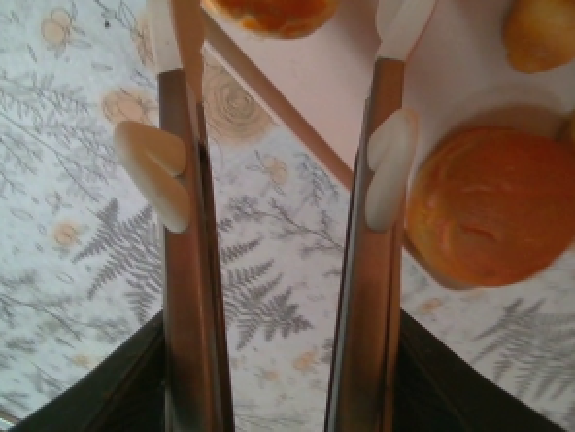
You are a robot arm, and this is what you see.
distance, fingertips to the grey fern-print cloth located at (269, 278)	6.2 inches.
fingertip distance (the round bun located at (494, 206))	5.7 inches.
